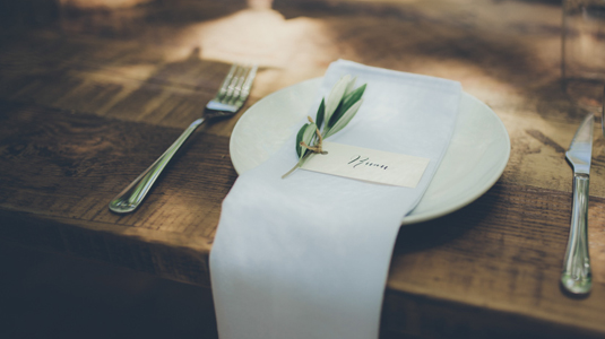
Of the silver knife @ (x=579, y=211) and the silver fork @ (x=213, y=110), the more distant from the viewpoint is the silver fork.
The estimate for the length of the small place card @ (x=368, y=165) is 0.081 metres.
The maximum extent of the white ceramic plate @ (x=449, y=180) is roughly 0.198 metres.
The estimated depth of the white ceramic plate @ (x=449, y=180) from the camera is 0.423 metres.
